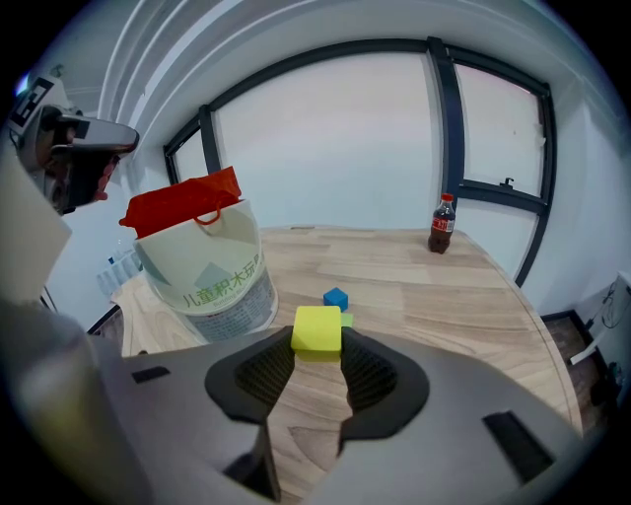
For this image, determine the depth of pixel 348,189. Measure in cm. 86.3 cm or so.
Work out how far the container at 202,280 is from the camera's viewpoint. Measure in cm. Maybe 13.6 cm.
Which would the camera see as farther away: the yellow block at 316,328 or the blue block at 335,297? My answer is the blue block.
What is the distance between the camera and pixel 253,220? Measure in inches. Maybe 8.1 in.
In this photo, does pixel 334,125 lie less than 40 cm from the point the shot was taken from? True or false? false
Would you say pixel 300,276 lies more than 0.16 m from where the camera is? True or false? true
